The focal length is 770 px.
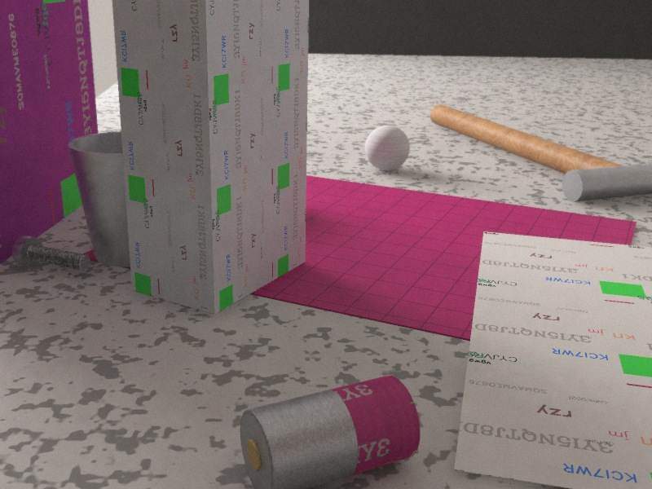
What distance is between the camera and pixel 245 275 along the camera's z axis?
446 millimetres

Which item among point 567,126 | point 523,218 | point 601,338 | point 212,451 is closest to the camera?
point 212,451

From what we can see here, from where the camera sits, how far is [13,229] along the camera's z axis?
50.6cm

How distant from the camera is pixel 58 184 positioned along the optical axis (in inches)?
22.39

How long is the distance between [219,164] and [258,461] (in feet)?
0.586

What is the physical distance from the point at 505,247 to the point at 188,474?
0.316m

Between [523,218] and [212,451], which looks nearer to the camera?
[212,451]

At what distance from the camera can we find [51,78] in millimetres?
549

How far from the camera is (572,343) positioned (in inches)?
15.92

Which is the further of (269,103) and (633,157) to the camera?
(633,157)

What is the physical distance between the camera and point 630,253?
1.754ft

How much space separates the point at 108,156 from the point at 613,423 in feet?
1.016

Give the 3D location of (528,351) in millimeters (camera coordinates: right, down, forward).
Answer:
(104, 55, 395)

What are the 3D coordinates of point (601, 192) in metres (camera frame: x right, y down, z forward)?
(0.233, -0.044, 0.652)

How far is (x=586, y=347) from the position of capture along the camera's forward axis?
0.400 metres

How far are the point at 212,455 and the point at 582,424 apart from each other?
0.519 ft

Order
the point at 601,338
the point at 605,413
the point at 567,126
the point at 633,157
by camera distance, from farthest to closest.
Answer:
the point at 567,126 → the point at 633,157 → the point at 601,338 → the point at 605,413

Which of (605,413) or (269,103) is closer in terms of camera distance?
(605,413)

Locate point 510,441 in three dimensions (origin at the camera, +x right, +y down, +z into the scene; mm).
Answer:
(76, 82, 319)

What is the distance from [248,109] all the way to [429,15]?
1.358m

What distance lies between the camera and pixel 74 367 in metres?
0.371

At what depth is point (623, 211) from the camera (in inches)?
24.94

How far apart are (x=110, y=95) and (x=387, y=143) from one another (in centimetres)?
55.4
